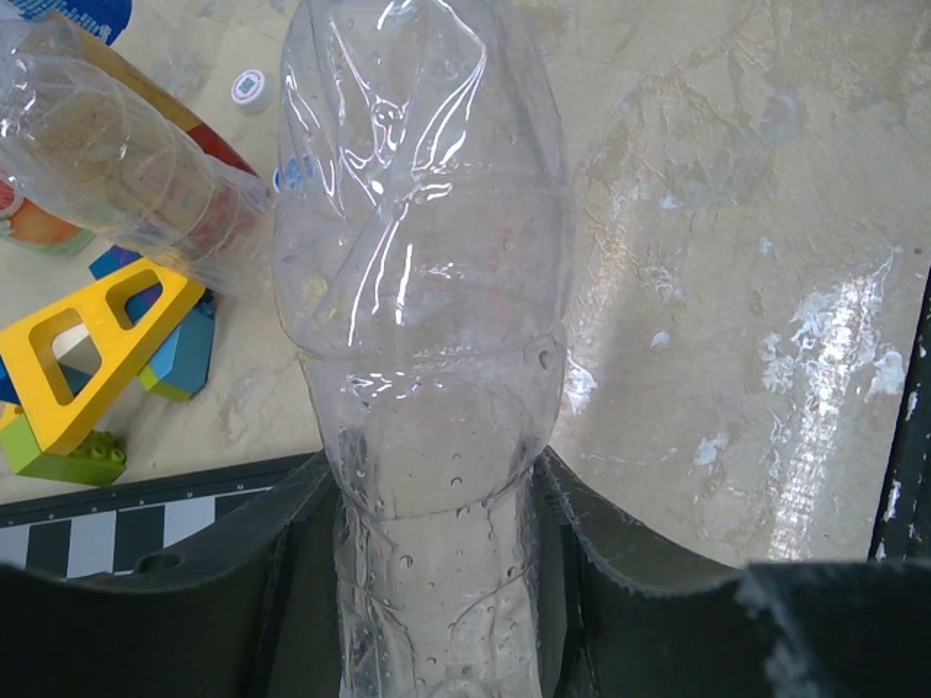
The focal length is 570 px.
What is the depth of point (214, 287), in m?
0.327
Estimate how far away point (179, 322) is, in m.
0.346
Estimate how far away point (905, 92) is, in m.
0.283
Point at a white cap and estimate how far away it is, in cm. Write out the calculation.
Location: (253, 90)
Endpoints: (238, 105), (266, 78)
Size in pixels = √((266 − 238)² + (105 − 78)²) = 39 px
Actual size ≈ 2.8 cm
Depth = focal length × actual size ÷ size in pixels = 570 × 2.8 ÷ 39 = 40.9 cm
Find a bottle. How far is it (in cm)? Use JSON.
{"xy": [89, 151], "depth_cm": 22.2}
